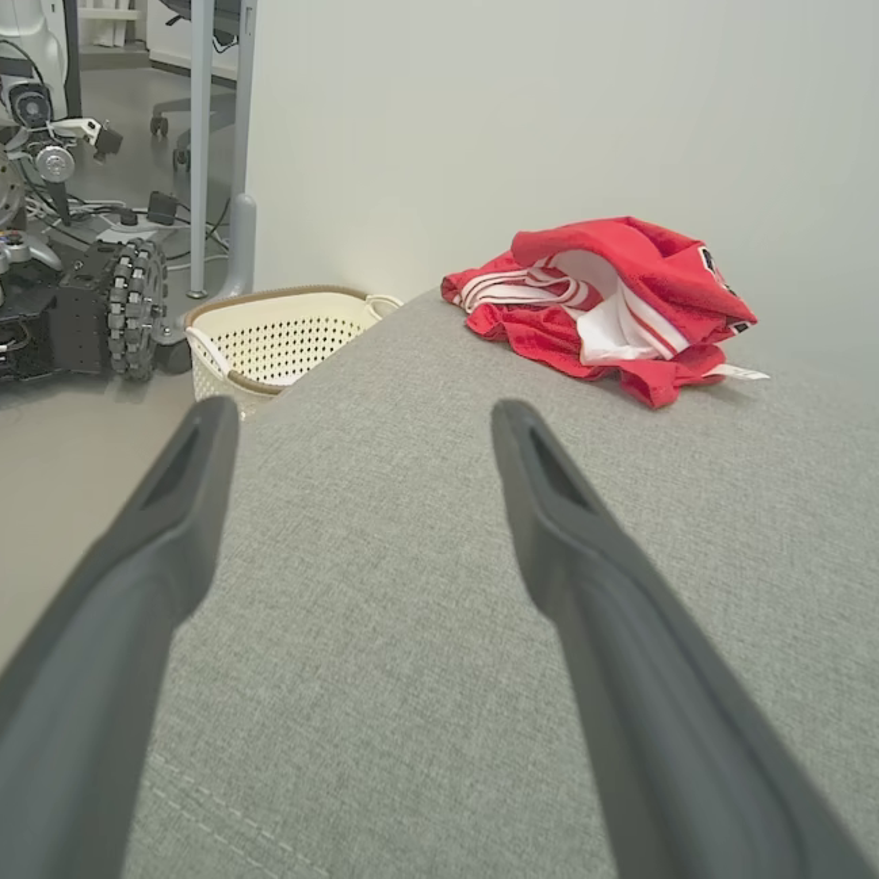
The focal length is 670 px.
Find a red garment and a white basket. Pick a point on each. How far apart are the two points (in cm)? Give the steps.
Red garment: pixel (606, 298), depth: about 43.6 cm
White basket: pixel (262, 335), depth: about 98.8 cm
Gap across the image: about 32.7 cm
Depth gap = 98.8 - 43.6 = 55.2 cm
Total distance = sqrt(gap across the image^2 + depth gap^2) = sqrt(32.7^2 + 55.2^2) = 64.2 cm
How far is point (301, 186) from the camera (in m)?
1.013
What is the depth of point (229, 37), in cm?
101.3
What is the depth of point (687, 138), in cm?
74.0
